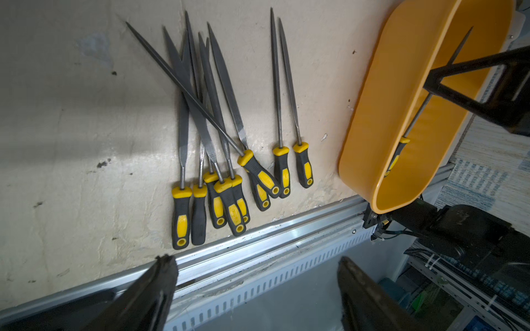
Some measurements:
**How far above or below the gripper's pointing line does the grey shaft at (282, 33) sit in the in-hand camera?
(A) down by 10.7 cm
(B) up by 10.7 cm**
(B)

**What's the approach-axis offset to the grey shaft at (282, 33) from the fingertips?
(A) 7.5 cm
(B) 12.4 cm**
(B)

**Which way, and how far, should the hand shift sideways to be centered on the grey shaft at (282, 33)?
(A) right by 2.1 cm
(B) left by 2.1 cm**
(A)

